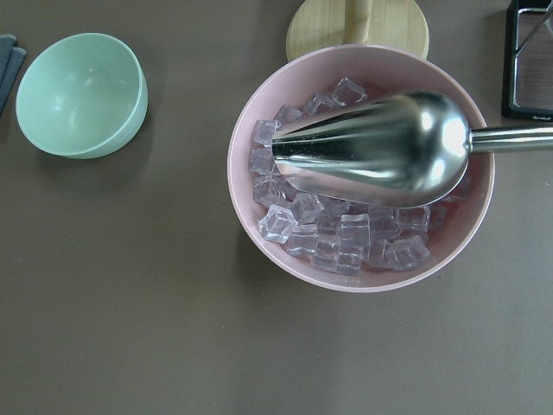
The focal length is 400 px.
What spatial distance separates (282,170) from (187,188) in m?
0.134

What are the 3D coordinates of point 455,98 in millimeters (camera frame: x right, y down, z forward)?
(137, -83, 308)

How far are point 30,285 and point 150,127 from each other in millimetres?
208

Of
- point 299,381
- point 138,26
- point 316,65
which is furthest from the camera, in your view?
point 138,26

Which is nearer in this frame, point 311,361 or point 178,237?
point 311,361

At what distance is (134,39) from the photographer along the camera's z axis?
472mm

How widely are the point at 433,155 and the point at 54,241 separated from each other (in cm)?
38.3

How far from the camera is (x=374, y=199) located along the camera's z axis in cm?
31.0

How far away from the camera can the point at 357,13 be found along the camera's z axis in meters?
0.375

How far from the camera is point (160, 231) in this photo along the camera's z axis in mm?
412

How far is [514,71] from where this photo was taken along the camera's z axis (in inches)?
15.65

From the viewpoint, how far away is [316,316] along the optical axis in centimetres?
37.3

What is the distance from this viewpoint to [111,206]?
1.395 ft

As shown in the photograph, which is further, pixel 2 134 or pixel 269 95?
pixel 2 134

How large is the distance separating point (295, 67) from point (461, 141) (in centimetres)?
14.4

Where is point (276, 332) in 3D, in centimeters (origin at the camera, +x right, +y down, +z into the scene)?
(-0.1, 11.8, 37.4)

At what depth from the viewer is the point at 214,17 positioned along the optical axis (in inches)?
18.28

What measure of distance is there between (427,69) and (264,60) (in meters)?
0.190

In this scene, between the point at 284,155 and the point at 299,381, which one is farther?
the point at 299,381

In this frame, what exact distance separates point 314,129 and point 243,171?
0.070 meters

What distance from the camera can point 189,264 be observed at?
40.0cm

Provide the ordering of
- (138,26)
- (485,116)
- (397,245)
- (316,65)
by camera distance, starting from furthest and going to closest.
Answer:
(138,26) → (485,116) → (316,65) → (397,245)

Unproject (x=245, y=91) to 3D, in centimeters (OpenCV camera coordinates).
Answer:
(-3.5, -12.6, 43.7)
